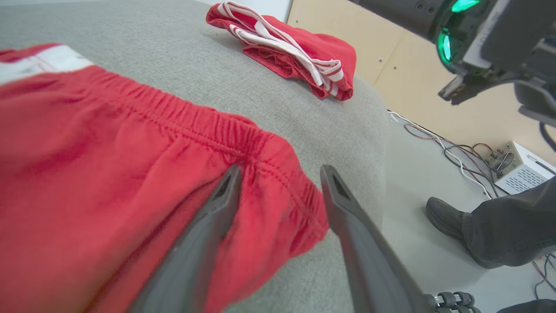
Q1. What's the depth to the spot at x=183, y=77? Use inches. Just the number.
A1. 7.5

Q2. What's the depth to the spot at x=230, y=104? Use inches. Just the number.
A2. 7.3

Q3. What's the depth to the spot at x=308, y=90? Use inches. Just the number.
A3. 10.2

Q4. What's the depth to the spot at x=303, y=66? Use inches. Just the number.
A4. 9.6

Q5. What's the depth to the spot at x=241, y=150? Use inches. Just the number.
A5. 4.5

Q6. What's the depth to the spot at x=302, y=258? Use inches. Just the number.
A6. 4.6

